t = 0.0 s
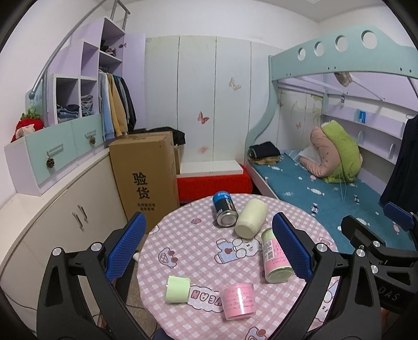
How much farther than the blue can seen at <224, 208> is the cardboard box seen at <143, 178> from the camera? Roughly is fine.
621 mm
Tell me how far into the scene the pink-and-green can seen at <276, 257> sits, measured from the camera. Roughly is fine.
276 mm
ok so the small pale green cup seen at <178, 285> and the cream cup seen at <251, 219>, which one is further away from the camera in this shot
The cream cup
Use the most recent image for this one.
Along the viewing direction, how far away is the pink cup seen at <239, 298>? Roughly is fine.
206 mm
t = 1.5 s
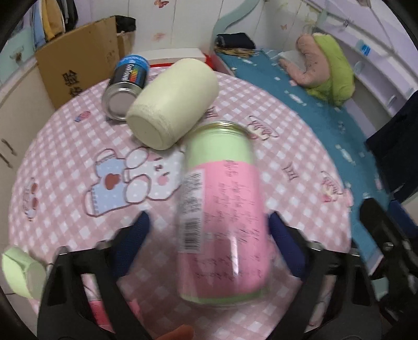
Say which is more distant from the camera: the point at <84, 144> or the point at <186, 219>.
The point at <84, 144>
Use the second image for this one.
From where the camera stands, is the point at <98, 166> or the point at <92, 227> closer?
The point at <92, 227>
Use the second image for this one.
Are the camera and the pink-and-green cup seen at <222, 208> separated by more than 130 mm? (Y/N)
N
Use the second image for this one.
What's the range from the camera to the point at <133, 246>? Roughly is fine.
80 mm
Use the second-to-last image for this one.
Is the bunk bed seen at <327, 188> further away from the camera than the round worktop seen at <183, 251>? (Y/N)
Y
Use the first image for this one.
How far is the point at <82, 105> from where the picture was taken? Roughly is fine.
787 mm
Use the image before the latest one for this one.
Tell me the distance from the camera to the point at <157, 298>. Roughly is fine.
241 mm
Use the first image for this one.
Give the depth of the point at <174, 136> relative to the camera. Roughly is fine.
1450 mm
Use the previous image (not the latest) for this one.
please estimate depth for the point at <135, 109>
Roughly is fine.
1441 mm
